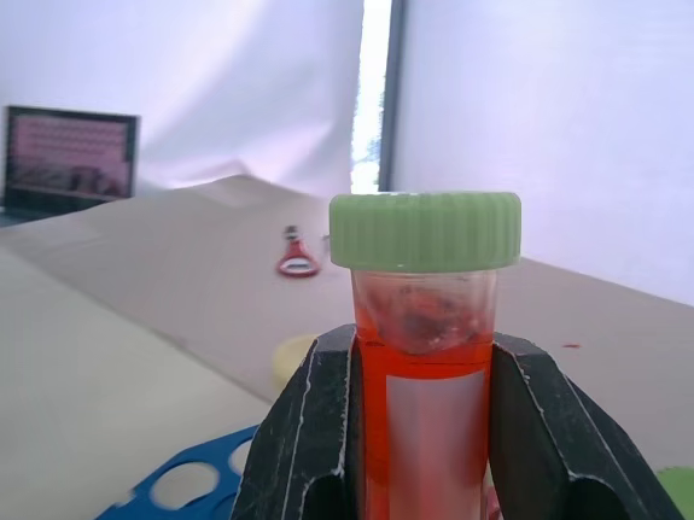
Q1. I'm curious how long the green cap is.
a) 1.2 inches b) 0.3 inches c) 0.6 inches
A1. a

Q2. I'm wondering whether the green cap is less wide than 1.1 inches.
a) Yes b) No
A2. a

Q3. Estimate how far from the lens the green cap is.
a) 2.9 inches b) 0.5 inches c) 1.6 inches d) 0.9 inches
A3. a

